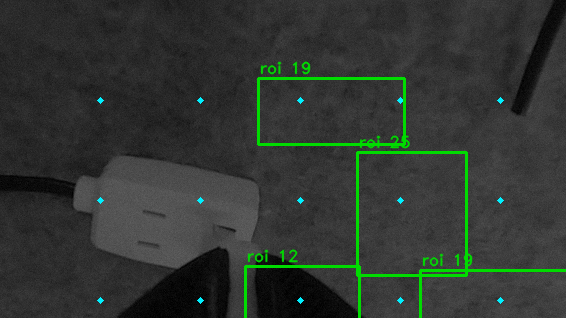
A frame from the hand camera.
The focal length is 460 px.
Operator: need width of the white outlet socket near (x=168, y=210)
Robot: 1.2 in
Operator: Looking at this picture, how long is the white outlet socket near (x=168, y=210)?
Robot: 2.2 in
